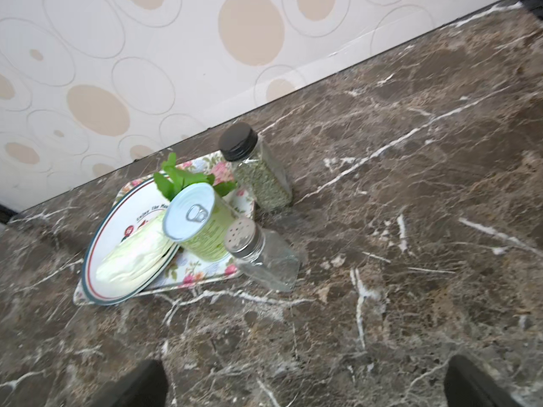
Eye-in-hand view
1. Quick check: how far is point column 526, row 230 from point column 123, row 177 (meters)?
0.656 m.
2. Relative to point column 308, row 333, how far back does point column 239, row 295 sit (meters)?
0.063 m.
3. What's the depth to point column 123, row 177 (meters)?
0.623 m.
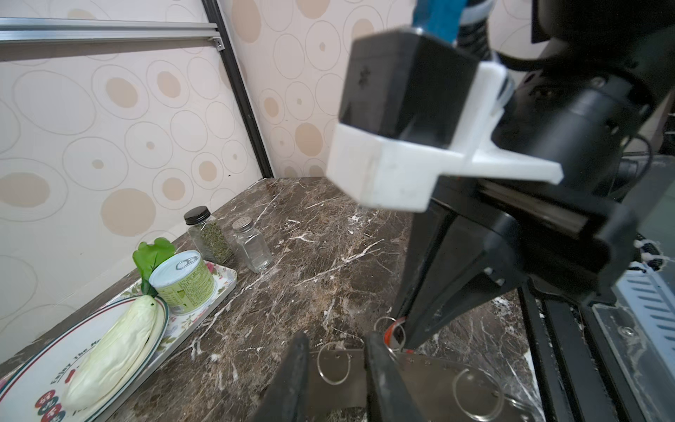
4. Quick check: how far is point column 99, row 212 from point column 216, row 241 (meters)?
0.287 m.
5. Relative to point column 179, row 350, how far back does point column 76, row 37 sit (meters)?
0.117 m.
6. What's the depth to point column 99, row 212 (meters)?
0.504 m.
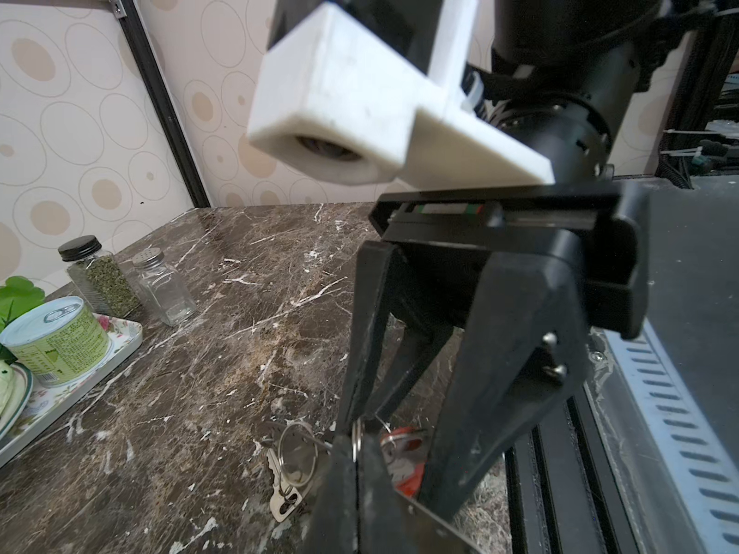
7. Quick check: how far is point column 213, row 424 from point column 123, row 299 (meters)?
0.270 m.
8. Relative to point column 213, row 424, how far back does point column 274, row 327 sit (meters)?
0.096 m.
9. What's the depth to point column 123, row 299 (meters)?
0.416 m.
